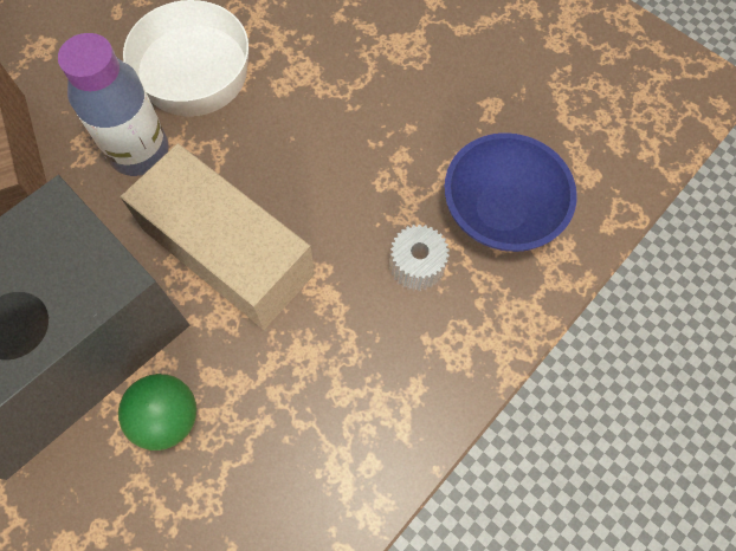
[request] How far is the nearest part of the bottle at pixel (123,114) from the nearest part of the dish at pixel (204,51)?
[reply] 0.3 in.
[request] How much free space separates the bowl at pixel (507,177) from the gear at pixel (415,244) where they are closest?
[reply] 0.5 in.
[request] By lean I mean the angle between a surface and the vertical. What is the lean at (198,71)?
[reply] 90°.
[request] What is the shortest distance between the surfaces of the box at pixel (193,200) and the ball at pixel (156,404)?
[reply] 2.2 in.
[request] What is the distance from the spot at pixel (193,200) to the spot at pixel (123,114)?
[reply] 2.6 in.
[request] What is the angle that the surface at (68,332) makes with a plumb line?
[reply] 90°.
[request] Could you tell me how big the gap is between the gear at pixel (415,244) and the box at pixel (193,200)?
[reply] 1.9 in.
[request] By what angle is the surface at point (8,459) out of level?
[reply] 90°.
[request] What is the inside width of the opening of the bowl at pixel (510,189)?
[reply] 3.0 in.
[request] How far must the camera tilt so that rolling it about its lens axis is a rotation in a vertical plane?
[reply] 69°.
